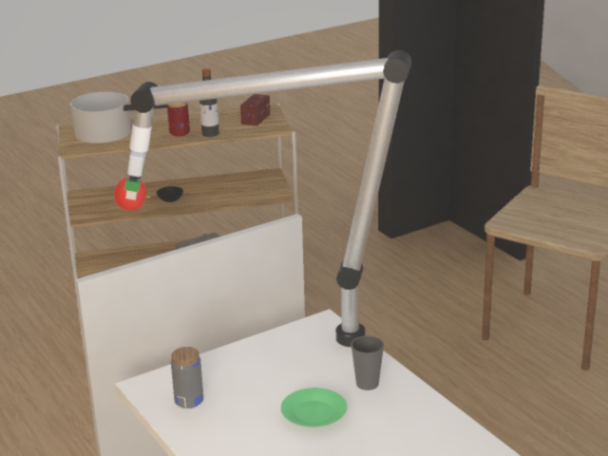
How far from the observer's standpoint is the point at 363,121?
6.134 m

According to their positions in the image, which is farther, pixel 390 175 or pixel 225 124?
pixel 390 175

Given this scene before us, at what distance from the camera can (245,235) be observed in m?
2.930

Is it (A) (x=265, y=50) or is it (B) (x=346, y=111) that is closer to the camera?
(B) (x=346, y=111)

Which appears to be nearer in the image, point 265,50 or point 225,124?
point 225,124

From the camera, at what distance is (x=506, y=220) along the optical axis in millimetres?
3974

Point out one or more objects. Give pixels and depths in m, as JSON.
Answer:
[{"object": "plate", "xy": [313, 407], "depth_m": 2.587}, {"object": "cup", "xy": [367, 361], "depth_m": 2.601}]

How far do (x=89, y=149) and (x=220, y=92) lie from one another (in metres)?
1.345

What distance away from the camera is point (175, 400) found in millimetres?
2605

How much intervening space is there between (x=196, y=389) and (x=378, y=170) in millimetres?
651

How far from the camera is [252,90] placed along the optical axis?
2582 millimetres

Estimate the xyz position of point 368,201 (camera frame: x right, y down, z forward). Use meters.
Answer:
(0.149, -0.061, 2.642)

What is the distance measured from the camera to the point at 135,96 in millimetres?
2641

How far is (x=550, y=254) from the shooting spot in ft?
15.480

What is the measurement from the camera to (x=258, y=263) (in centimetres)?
298.9

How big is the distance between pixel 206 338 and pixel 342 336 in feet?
1.301

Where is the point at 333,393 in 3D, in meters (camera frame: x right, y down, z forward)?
(0.069, 0.381, 2.612)

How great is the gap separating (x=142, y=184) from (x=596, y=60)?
4082 millimetres
